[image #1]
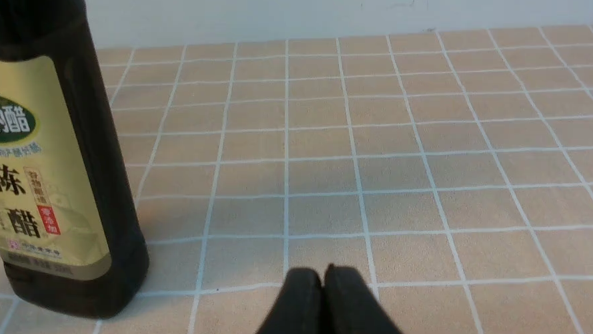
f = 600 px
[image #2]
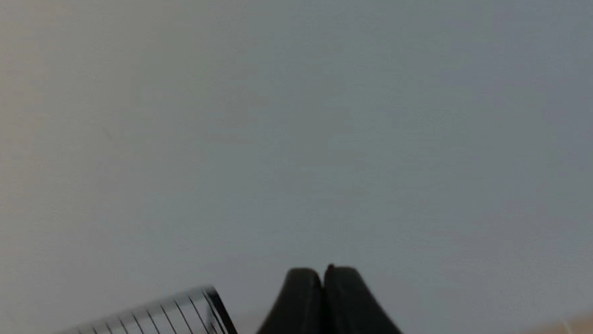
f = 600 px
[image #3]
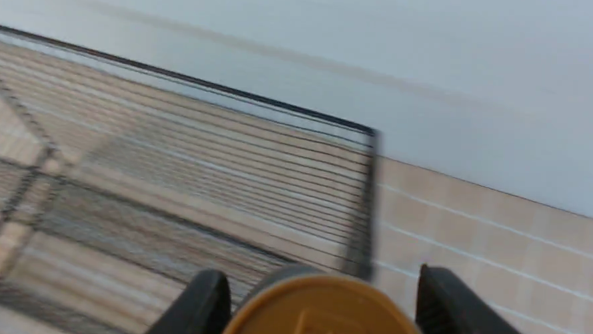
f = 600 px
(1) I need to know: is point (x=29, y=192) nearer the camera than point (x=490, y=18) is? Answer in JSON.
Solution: {"value": false}
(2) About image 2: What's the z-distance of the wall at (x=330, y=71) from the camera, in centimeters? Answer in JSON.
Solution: {"value_cm": 53.4}
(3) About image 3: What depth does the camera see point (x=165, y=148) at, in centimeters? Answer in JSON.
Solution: {"value_cm": 68.0}
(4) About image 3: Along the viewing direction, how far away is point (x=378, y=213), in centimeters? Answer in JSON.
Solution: {"value_cm": 61.2}
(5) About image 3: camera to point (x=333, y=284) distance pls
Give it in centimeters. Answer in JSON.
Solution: {"value_cm": 8.9}
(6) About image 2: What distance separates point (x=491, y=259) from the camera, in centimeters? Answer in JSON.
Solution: {"value_cm": 60.3}
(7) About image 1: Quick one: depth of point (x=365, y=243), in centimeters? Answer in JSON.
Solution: {"value_cm": 35.0}
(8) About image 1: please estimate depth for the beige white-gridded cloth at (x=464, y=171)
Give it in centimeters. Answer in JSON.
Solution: {"value_cm": 40.1}
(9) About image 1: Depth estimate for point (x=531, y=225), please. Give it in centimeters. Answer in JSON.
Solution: {"value_cm": 35.7}
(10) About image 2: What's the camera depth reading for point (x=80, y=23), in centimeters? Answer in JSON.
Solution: {"value_cm": 52.6}
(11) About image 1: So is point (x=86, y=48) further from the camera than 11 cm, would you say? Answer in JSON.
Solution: {"value": true}
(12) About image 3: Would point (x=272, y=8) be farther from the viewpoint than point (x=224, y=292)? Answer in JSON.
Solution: {"value": true}
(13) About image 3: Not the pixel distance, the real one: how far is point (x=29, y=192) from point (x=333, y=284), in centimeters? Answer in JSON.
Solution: {"value_cm": 65.7}
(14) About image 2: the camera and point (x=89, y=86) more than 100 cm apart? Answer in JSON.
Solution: {"value": false}
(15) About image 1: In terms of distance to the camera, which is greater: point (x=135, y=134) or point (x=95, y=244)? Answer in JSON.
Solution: {"value": "point (x=135, y=134)"}
